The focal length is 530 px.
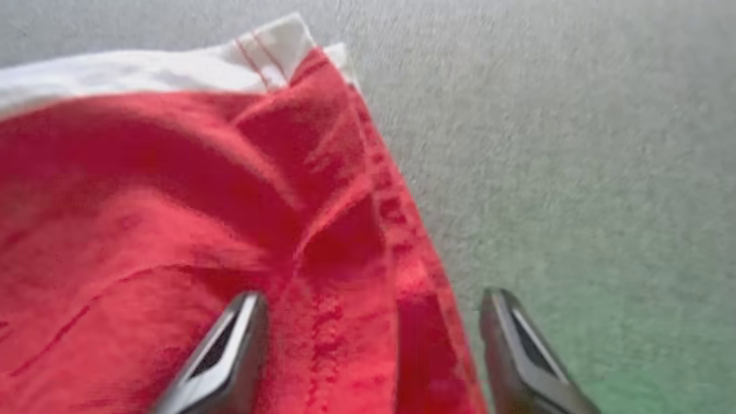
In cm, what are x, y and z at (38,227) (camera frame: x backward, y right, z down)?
(-13.7, -8.7, 0.5)

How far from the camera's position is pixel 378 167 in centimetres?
13.3

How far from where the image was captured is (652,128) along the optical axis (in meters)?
0.14

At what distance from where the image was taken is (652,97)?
14.2 cm

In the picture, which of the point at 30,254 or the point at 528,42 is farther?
the point at 528,42

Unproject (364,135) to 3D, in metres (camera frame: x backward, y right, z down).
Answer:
(-0.139, -0.001, -0.018)

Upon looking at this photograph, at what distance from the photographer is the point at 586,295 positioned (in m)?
0.11

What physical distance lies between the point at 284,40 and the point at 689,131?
0.11m

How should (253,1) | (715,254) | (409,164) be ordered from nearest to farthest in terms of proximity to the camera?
(715,254)
(409,164)
(253,1)

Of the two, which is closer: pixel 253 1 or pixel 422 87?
pixel 422 87

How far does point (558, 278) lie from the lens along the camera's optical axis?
0.11m

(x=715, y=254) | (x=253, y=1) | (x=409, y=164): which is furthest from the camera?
(x=253, y=1)

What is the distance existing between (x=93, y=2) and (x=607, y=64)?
185mm

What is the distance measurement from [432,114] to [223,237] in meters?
0.06

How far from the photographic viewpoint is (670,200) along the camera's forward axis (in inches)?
4.81

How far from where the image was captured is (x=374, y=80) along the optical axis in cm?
15.8

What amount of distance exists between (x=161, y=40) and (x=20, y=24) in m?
0.07

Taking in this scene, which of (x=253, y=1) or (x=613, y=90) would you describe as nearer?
(x=613, y=90)

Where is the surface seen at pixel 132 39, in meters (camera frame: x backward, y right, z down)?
(-0.190, -0.082, -0.058)

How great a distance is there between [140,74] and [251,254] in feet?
0.23

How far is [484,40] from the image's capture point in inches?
6.43

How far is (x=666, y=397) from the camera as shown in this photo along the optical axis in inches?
3.82

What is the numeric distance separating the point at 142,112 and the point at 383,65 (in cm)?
6.9
